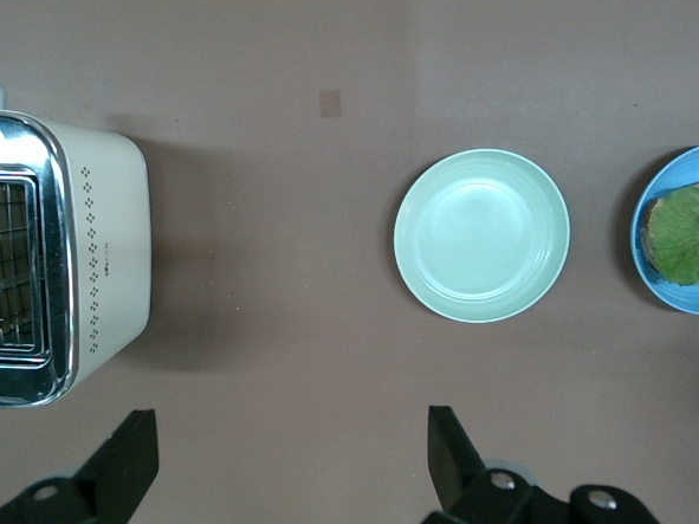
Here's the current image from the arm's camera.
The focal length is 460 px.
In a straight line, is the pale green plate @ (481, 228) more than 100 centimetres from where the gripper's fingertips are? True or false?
False

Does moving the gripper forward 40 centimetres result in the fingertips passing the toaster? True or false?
True

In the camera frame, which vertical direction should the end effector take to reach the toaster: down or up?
Up

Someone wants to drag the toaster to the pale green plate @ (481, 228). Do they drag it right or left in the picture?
Right

